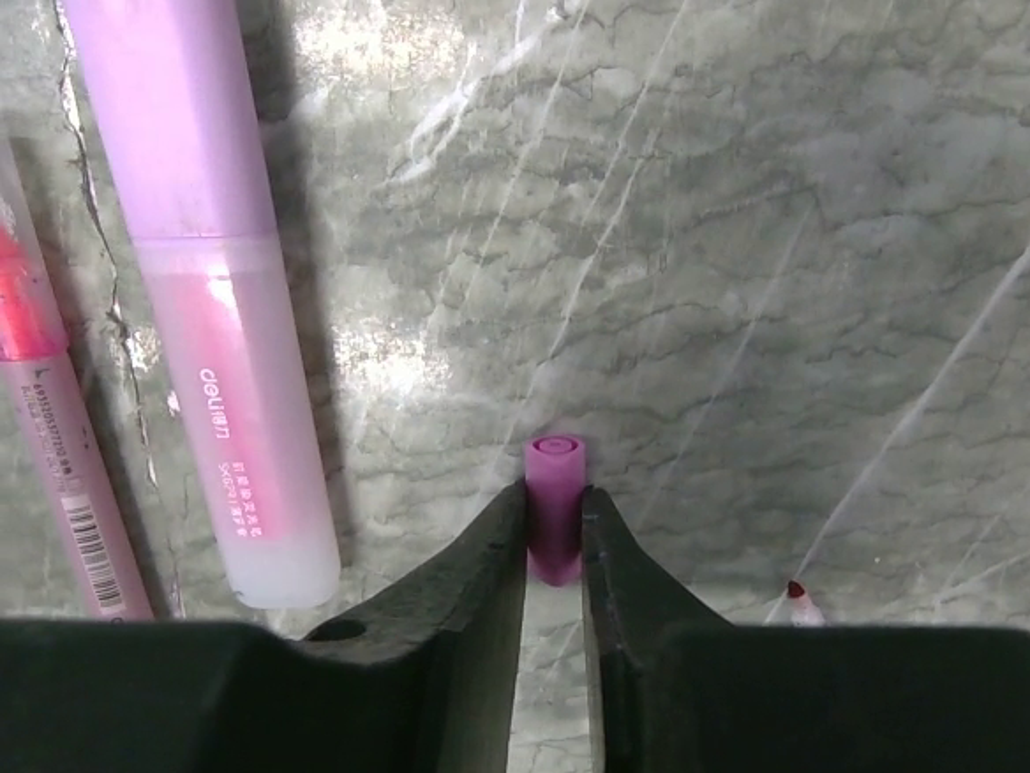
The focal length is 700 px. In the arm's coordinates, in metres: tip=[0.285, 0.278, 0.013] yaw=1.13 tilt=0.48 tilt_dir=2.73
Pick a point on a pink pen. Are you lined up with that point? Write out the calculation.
Pink pen: pixel (163, 60)
Spot straight below the gripper: (552, 505)
Error right in the image ≈ -0.055 m
Error up in the image ≈ 0.084 m
Image right, in the arm's axes = (cos(yaw), sin(yaw)) = (cos(1.13), sin(1.13)) = (0.427, 0.904)
Image up, in the arm's axes = (-sin(yaw), cos(yaw)) = (-0.904, 0.427)
Move = error right · image right + error up · image up = -0.055 · (0.427, 0.904) + 0.084 · (-0.904, 0.427) = (-0.099, -0.014) m
Target = tip + move = (0.285, 0.278) + (-0.099, -0.014) = (0.186, 0.264) m
Length of the move = √((-0.099)² + (-0.014)²) = 0.100 m
Lined up (within 0.02 m)? 0.100 ≥ 0.02, so no
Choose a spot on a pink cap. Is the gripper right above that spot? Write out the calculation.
Pink cap: pixel (554, 475)
Spot straight below the gripper: (552, 505)
Error right in the image ≈ 0.002 m
Error up in the image ≈ 0.011 m
Image right, in the arm's axes = (cos(yaw), sin(yaw)) = (cos(1.13), sin(1.13)) = (0.427, 0.904)
Image up, in the arm's axes = (-sin(yaw), cos(yaw)) = (-0.904, 0.427)
Move = error right · image right + error up · image up = 0.002 · (0.427, 0.904) + 0.011 · (-0.904, 0.427) = (-0.009, 0.007) m
Target = tip + move = (0.285, 0.278) + (-0.009, 0.007) = (0.276, 0.285) m
Length of the move = √((-0.009)² + 0.007²) = 0.011 m
Lined up (within 0.02 m)? 0.011 < 0.02, so yes
